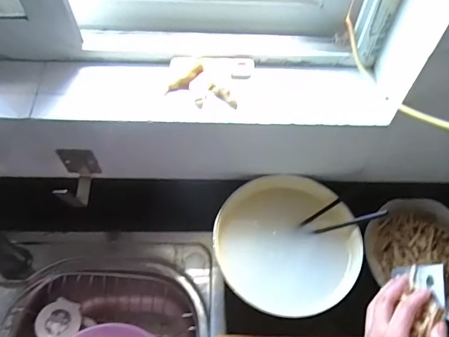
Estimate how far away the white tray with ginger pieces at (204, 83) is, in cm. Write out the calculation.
Edges: (170, 69), (253, 70)
True size ≈ 10.7 cm
Size in the image = √((253 - 170)² + (70 - 69)²) = 83 px
Focal length ≈ 390 px
Distance = focal length × true size / size in the image = 390 × 10.7 / 83 = 50.3 cm
